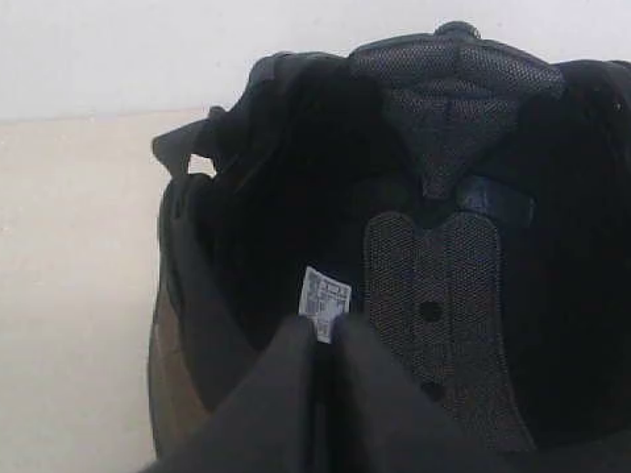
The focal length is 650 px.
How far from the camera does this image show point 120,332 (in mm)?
397

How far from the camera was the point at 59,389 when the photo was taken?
362mm

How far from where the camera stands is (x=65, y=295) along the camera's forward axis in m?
0.428

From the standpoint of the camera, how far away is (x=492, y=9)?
67.3cm

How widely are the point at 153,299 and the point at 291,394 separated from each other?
0.352 meters

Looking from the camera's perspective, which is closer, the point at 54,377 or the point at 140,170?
the point at 54,377

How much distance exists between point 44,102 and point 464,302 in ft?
1.651

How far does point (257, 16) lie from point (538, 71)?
0.407 metres

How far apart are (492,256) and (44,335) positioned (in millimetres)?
268

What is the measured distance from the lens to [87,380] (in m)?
0.366

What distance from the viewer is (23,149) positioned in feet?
2.000

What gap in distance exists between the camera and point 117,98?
66.7 cm

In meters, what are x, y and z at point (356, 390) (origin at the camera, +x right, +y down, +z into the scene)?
(0.006, 0.021, 0.088)

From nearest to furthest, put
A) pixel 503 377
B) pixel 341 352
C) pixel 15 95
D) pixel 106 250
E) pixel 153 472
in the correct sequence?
pixel 153 472
pixel 341 352
pixel 503 377
pixel 106 250
pixel 15 95

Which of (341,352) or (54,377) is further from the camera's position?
(54,377)

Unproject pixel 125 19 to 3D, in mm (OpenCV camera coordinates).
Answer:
(-182, -209, 625)

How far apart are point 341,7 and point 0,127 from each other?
1.184 feet

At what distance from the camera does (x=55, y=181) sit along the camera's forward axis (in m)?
0.557

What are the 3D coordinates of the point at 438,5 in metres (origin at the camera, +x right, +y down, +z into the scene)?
(0.126, -0.237, 0.661)

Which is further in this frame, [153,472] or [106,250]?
[106,250]

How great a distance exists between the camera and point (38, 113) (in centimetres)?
66.4

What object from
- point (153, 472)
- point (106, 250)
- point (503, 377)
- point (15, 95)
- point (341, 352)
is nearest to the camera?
point (153, 472)

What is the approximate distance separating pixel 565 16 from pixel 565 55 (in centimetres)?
4.6
